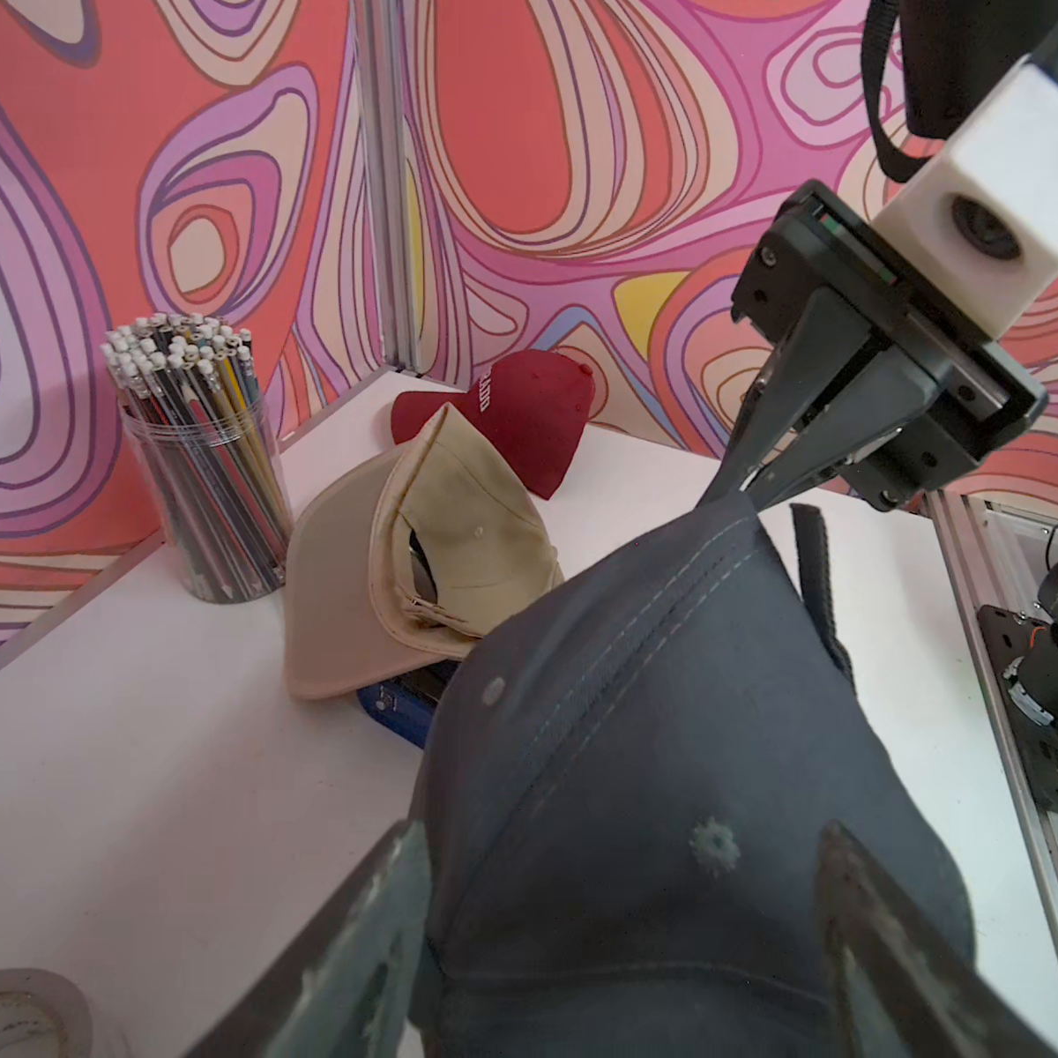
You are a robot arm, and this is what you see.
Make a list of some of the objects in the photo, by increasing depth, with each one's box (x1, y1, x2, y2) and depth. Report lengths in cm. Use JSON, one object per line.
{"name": "blue object", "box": [356, 680, 434, 748], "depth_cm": 39.8}
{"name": "clear pencil cup", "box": [121, 400, 292, 603], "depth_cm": 41.4}
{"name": "beige cap", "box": [284, 405, 563, 698], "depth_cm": 47.8}
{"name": "red cap", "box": [391, 349, 594, 498], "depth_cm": 61.2}

